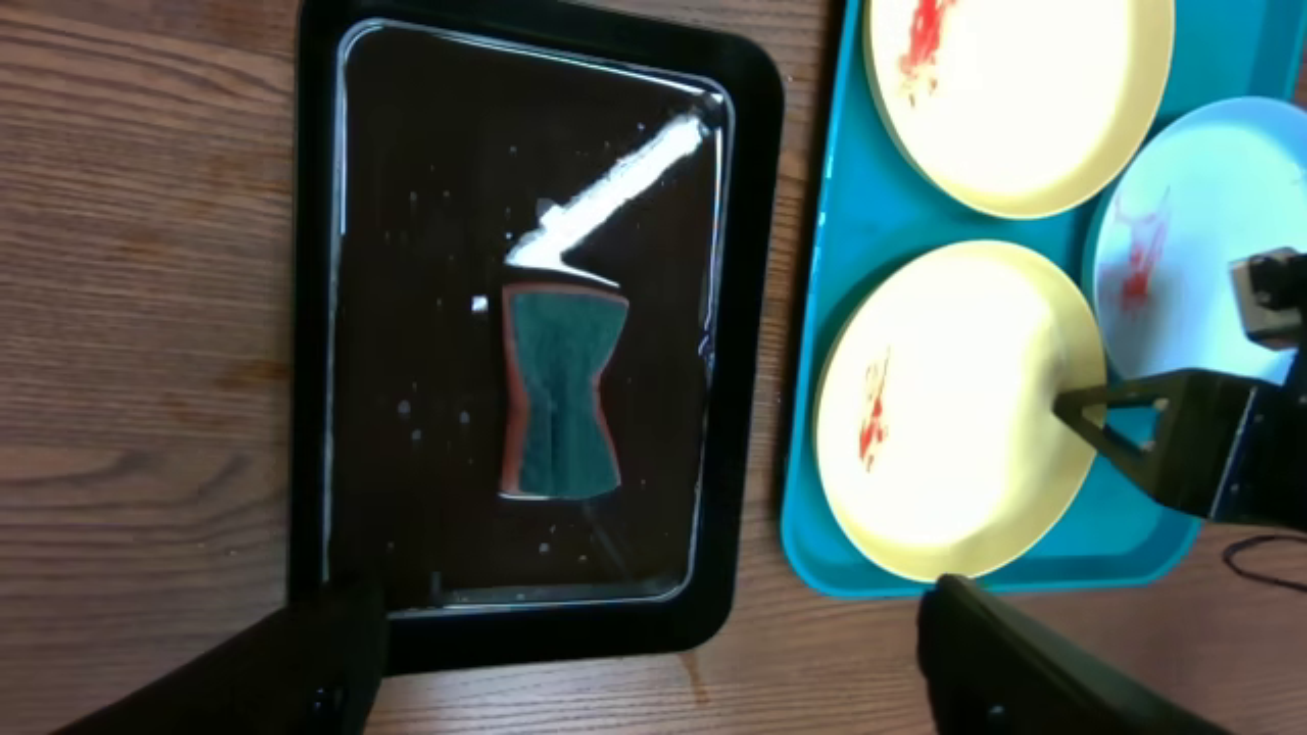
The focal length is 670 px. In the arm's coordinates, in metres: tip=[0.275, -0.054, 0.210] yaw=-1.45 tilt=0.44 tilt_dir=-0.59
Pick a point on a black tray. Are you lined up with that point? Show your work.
Black tray: pixel (511, 633)
Spot straight below the gripper: (514, 385)
Gap right in the picture ~ -0.003 m
Gap up in the picture ~ -0.119 m
Picture right, in the arm's axes = (cos(yaw), sin(yaw)) = (cos(-1.45), sin(-1.45)) = (0.121, -0.993)
Picture up, in the arm's axes = (-sin(yaw), cos(yaw)) = (0.993, 0.121)
Move = gap right * picture right + gap up * picture up = -0.003 * (0.121, -0.993) + (-0.119) * (0.993, 0.121) = (-0.119, -0.011) m
Goal = tip + move = (0.275, -0.054) + (-0.119, -0.011) = (0.156, -0.065) m
Length of the move = sqrt((-0.119)**2 + (-0.011)**2) = 0.120 m
Lined up (within 0.02 m)? 0.120 >= 0.02, so no
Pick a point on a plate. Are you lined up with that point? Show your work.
Plate: pixel (954, 462)
Spot straight below the gripper: (514, 385)
Gap right in the picture ~ 0.244 m
Gap up in the picture ~ -0.052 m
Picture right, in the arm's axes = (cos(yaw), sin(yaw)) = (cos(-1.45), sin(-1.45)) = (0.121, -0.993)
Picture up, in the arm's axes = (-sin(yaw), cos(yaw)) = (0.993, 0.121)
Move = gap right * picture right + gap up * picture up = 0.244 * (0.121, -0.993) + (-0.052) * (0.993, 0.121) = (-0.022, -0.249) m
Goal = tip + move = (0.275, -0.054) + (-0.022, -0.249) = (0.253, -0.303) m
Length of the move = sqrt((-0.022)**2 + (-0.249)**2) = 0.250 m
Lined up (within 0.02 m)? 0.250 >= 0.02, so no
